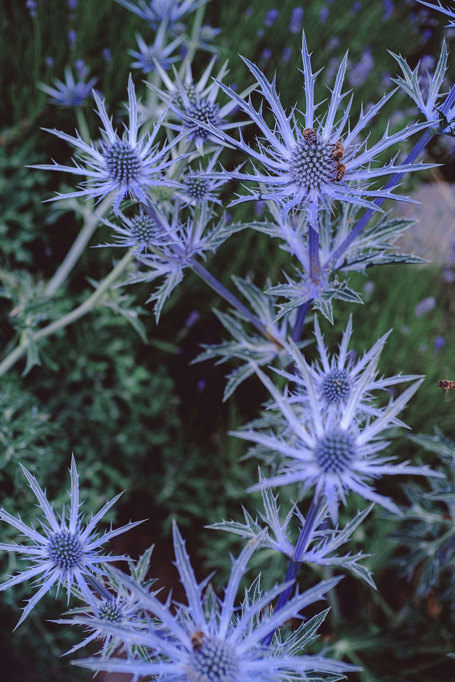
1. What distance separates the thick plant stem near 297,558 from the camera?
34.7 cm.
2. Estimate the distance that separates the spot at 347,169 and the thick plant stem near 297,558.
20.9 cm.
3. Let me check the distance from the spot at 450,117 to the spot at 351,152.
5.8 cm.
4. Find the depth of the spot at 294,173.
37.5 cm.
5. What's the distance to the spot at 450,117 from the camera position?
36.7 cm.
